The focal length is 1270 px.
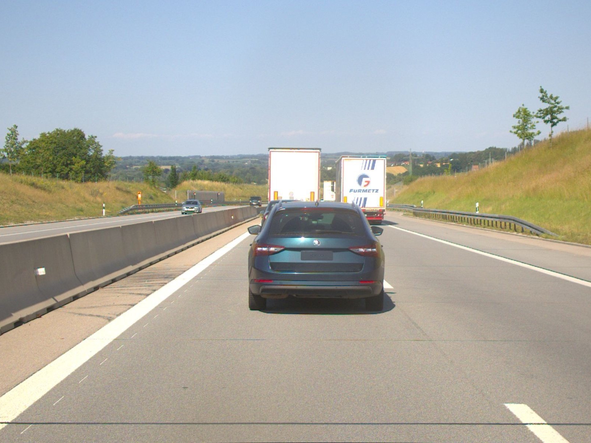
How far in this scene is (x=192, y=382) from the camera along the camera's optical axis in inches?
408

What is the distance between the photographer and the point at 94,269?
21341mm

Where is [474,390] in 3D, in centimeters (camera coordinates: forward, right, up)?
(994, 141, -132)

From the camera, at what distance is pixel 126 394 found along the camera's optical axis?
31.7ft

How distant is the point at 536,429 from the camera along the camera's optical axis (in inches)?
325

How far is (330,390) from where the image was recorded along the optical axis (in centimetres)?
993

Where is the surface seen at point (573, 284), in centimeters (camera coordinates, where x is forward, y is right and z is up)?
(2247, 496, -111)

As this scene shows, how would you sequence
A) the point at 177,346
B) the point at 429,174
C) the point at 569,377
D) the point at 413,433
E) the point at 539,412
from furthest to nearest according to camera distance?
the point at 429,174 > the point at 177,346 > the point at 569,377 > the point at 539,412 > the point at 413,433

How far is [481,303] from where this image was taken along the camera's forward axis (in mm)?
18105

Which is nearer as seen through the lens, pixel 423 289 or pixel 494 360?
pixel 494 360

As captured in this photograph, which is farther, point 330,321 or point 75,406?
point 330,321

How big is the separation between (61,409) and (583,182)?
56.2 m

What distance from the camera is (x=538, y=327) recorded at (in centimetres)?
1476

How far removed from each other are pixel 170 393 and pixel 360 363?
2364mm

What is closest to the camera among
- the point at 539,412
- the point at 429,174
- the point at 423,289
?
the point at 539,412

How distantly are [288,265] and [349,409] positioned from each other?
556 cm

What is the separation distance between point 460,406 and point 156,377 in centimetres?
276

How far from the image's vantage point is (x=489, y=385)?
1017 centimetres

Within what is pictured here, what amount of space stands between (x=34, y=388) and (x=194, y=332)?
4223mm

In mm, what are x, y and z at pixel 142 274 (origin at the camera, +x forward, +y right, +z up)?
(24836, -2988, -1034)

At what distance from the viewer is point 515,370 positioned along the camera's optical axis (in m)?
11.1

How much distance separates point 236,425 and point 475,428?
1579mm

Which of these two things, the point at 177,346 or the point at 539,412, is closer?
the point at 539,412
